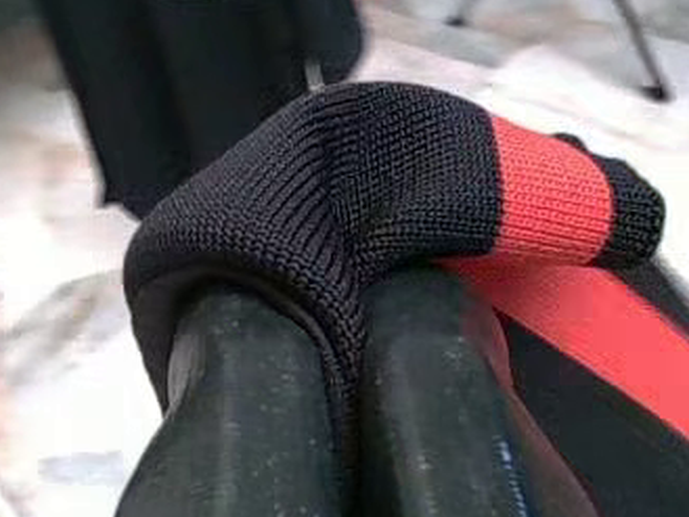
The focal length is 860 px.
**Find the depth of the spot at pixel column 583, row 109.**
It's 50.4 inches away.

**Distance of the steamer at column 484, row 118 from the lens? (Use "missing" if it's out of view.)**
missing

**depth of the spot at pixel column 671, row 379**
About 4.3 inches from the camera.

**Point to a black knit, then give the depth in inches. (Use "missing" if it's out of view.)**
column 363, row 178, 3.2 inches

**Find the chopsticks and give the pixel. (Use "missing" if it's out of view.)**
missing

